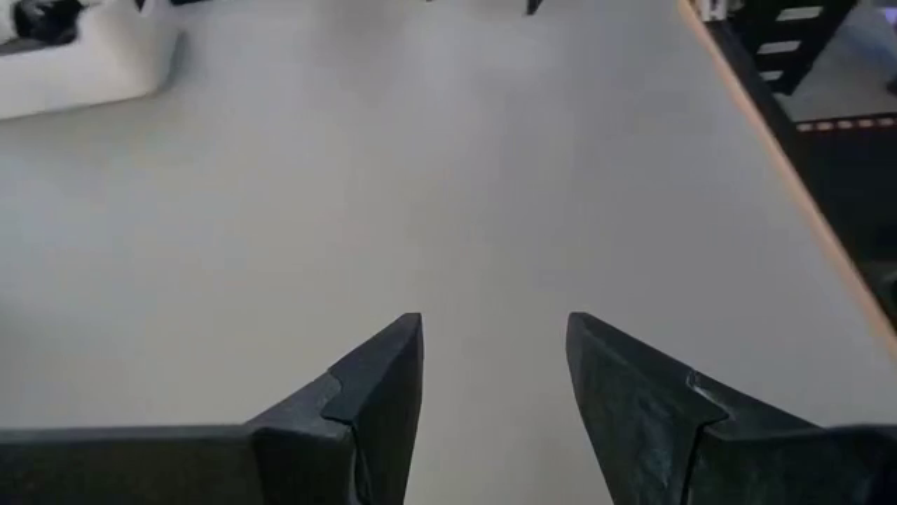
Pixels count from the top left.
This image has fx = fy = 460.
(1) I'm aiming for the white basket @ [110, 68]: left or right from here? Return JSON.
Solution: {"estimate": "left"}
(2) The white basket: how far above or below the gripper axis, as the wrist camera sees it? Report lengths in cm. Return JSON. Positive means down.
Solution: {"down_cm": -8}
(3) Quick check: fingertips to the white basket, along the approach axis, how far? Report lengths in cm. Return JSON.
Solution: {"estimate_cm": 31}
